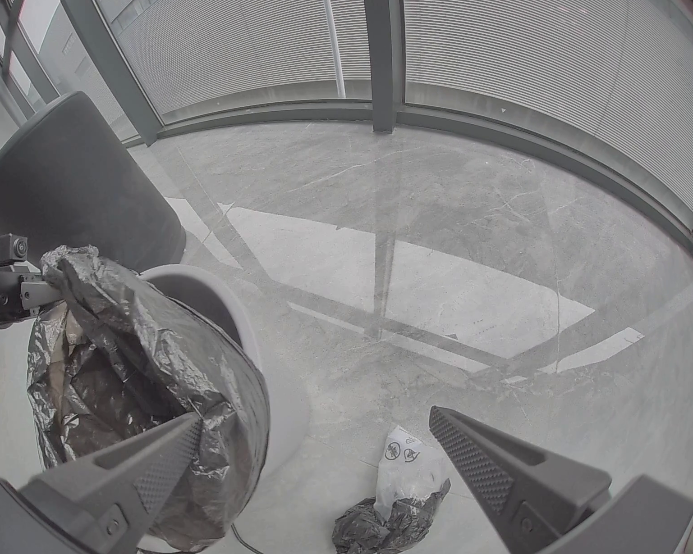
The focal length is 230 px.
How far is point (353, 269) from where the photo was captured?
0.421m

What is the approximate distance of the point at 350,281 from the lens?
409mm

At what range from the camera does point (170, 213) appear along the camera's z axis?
44.8 centimetres

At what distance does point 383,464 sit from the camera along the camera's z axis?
24.4cm

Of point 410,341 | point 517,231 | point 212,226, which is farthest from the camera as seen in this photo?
point 212,226

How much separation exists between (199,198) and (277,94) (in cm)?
56.3

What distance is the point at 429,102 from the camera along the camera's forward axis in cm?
64.5

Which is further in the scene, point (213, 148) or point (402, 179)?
point (213, 148)

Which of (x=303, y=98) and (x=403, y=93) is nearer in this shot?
(x=403, y=93)

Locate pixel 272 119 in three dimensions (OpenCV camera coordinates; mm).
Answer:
(-283, -651, 832)

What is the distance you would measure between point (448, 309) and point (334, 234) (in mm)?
253

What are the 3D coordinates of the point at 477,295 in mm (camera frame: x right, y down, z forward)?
(220, 28, 372)

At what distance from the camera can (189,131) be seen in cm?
96.9

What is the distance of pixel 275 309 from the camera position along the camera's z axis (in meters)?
0.395

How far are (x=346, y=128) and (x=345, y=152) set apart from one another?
0.522 ft

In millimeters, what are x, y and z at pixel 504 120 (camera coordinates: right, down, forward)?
(498, -486, 586)

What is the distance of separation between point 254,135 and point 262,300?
73.5 cm

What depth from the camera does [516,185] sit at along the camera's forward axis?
0.503m

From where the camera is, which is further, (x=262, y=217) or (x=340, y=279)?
(x=262, y=217)

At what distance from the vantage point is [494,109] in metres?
0.578

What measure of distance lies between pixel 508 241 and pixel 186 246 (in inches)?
28.70

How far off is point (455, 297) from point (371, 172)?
0.365 m

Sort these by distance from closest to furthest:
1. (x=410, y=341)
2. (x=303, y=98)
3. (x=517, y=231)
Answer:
(x=410, y=341) < (x=517, y=231) < (x=303, y=98)
